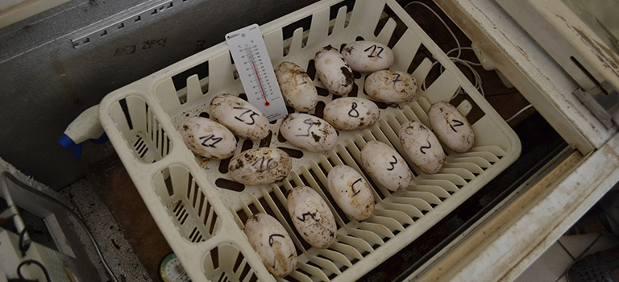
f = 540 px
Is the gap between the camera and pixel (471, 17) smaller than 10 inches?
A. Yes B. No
B

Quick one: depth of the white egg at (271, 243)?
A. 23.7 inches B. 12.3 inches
A

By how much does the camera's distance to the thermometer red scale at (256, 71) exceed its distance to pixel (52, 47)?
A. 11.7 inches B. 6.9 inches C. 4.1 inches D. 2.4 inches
C

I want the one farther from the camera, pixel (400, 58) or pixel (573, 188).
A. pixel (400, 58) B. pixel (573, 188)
A

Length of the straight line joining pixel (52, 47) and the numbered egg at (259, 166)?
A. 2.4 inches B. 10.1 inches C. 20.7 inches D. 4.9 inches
B

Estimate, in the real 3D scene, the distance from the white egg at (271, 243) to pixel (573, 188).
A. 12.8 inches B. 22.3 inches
A

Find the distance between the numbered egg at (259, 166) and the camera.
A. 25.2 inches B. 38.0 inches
A

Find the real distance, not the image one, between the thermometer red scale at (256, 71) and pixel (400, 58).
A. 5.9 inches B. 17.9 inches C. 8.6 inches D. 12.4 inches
C

